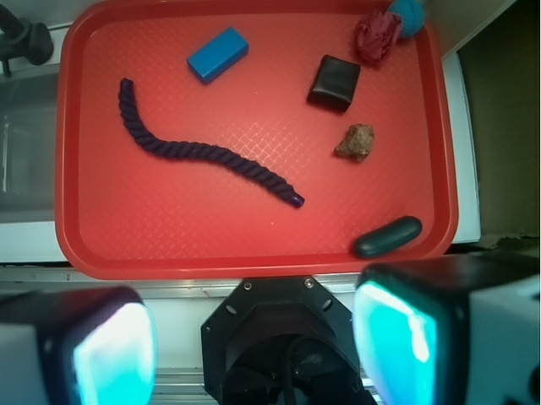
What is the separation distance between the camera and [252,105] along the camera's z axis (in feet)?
0.98

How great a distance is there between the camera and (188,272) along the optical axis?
0.28 m

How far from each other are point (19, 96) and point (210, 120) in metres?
0.23

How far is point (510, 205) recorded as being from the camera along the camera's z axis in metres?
0.28

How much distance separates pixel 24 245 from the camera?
291 millimetres

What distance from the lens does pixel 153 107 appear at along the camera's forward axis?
0.974 ft

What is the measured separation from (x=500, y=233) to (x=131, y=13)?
487 mm

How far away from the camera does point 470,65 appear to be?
0.31m

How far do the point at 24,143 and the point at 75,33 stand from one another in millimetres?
138

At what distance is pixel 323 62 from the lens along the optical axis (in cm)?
28.6

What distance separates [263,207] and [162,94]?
0.542 feet

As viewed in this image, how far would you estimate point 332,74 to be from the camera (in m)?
0.28

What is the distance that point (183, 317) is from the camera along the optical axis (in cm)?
28.4

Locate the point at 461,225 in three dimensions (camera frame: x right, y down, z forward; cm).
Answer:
(24.2, 2.3, 31.6)

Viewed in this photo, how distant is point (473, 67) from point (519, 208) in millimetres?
176

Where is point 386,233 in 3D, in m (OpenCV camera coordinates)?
(0.132, 0.027, 0.280)

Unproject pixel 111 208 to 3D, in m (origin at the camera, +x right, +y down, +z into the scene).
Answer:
(-0.153, 0.002, 0.289)

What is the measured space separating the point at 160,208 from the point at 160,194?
0.59 inches
